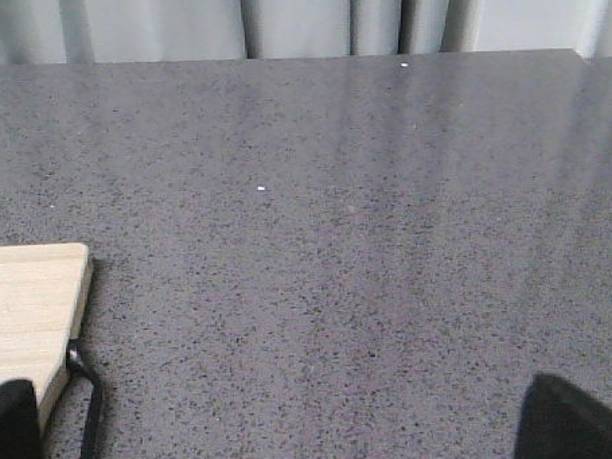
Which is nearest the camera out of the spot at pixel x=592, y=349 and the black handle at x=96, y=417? the black handle at x=96, y=417
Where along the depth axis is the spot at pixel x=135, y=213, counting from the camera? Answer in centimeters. 47.7 centimeters
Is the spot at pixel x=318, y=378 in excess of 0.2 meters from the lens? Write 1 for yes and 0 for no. 1
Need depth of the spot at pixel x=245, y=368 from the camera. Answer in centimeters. 36.2 centimeters
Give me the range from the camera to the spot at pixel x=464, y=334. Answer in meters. 0.388 meters
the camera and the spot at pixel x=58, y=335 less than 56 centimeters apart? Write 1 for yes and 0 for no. 1
